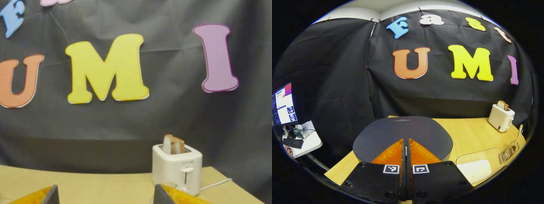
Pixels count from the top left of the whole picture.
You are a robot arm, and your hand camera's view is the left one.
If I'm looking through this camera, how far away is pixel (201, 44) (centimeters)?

70.4 cm, roughly.

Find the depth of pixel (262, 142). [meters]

Estimated at 0.643 m.

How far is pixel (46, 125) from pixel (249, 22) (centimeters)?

Approximately 104.2 cm.

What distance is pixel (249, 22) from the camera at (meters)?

About 0.661 m from the camera.

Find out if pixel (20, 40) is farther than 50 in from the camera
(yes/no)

No.

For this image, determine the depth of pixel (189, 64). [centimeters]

The depth is 70.9 cm.

